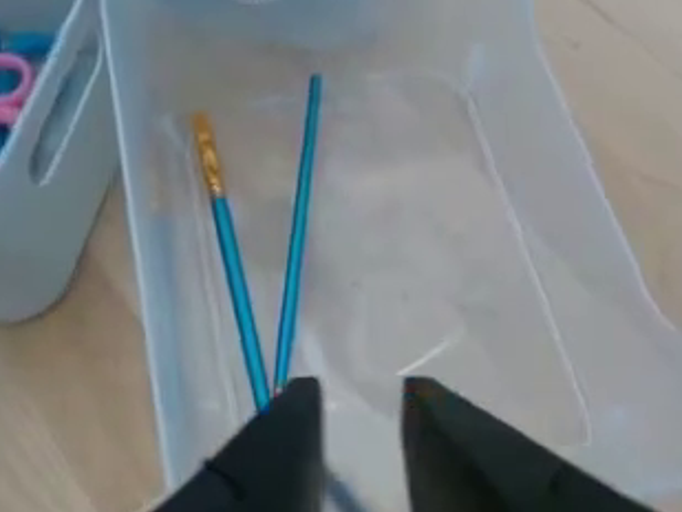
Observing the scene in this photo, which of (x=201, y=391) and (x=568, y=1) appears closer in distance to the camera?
(x=201, y=391)

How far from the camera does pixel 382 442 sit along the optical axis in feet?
0.784

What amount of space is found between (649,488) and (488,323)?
0.073 metres

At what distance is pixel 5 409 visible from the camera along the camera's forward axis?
24.5 centimetres

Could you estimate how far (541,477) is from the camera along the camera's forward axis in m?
0.072

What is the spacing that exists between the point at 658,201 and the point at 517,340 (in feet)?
0.260

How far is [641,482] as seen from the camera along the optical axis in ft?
0.762

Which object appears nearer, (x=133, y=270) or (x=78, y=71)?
(x=78, y=71)

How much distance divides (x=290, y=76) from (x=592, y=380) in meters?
0.169

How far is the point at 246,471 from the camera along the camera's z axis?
7.2 centimetres

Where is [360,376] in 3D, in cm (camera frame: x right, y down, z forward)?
(0.6, 4.2, 24.9)

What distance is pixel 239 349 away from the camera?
0.830 feet

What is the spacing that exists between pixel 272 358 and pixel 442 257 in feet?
0.240

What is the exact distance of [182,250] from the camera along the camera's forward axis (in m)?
0.269

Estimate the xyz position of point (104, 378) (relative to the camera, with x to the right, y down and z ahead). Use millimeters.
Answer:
(-85, 44, 249)

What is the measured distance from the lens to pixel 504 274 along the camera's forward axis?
0.264 meters

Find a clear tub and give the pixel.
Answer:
(585, 356)

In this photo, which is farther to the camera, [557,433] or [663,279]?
[663,279]
